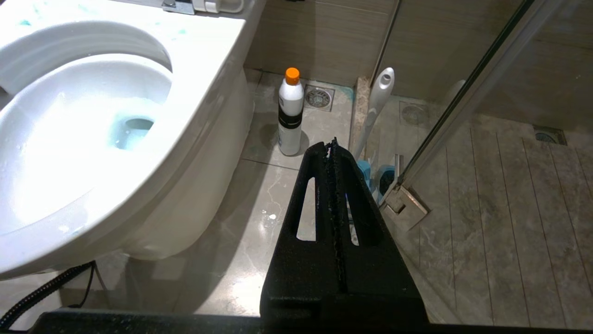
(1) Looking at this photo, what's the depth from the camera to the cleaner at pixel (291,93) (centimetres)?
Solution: 66.2
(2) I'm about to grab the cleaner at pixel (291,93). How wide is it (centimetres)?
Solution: 5.5
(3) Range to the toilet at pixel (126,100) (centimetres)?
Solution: 59.2
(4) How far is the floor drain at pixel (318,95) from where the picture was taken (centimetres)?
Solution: 95.3
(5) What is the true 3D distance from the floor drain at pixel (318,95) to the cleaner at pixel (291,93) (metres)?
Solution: 0.308
